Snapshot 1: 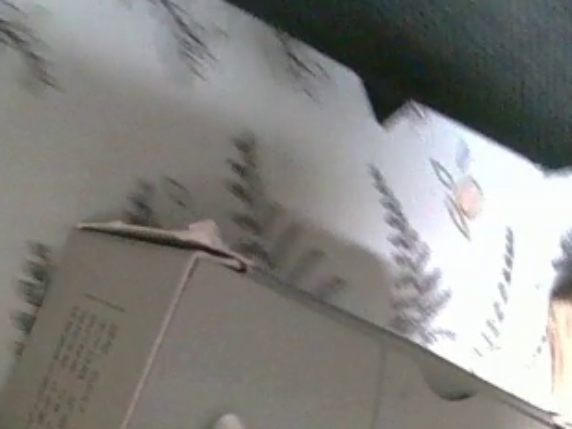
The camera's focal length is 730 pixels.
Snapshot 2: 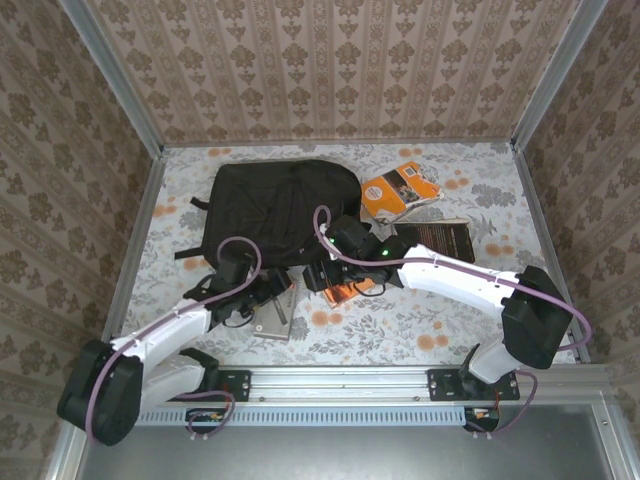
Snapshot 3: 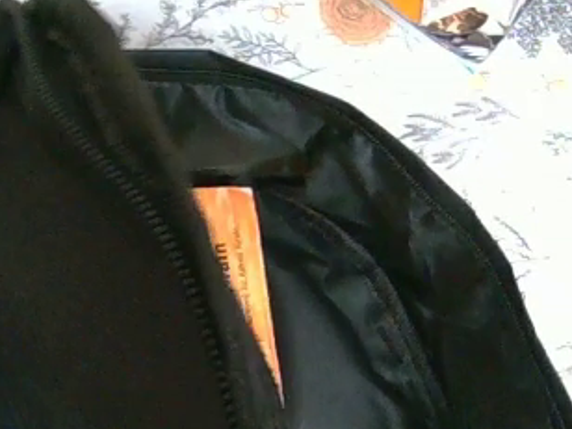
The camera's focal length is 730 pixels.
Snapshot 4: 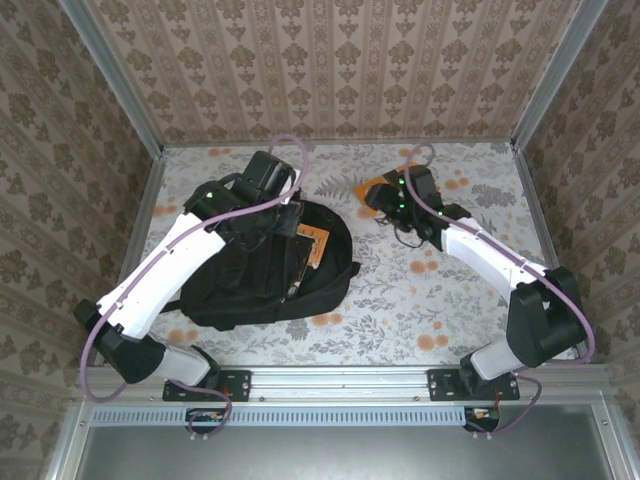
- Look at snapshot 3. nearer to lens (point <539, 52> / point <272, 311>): point <272, 311>
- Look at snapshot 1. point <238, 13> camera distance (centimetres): 11.4
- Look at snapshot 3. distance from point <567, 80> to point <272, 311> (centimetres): 21.9
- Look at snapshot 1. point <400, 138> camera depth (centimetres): 13.7
